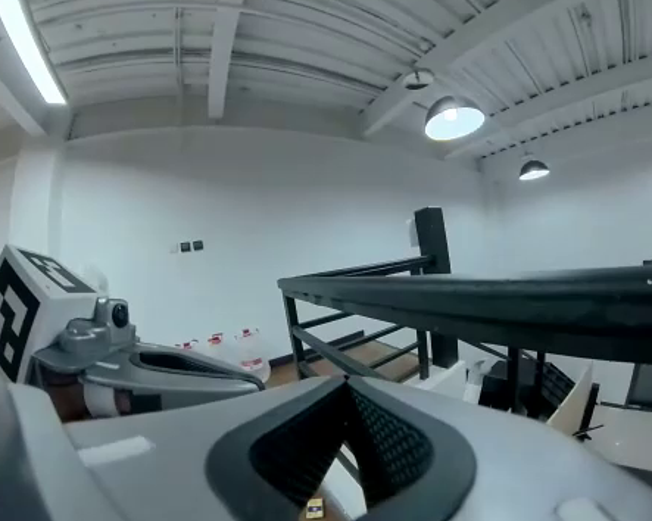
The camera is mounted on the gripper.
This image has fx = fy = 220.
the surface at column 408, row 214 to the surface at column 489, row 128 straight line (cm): 215
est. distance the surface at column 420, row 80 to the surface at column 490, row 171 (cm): 432
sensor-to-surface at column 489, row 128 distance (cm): 284
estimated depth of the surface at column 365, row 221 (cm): 284
